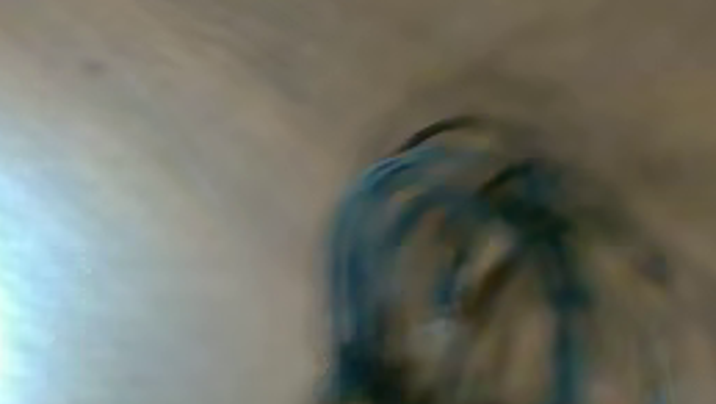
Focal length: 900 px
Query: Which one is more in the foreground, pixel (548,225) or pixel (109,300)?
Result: pixel (548,225)
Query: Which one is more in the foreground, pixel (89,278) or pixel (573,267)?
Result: pixel (573,267)
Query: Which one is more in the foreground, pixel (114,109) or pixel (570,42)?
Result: pixel (570,42)
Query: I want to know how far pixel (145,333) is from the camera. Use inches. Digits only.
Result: 13.2
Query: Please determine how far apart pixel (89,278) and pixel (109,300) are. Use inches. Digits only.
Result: 0.5
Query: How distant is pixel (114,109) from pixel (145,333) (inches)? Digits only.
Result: 3.5
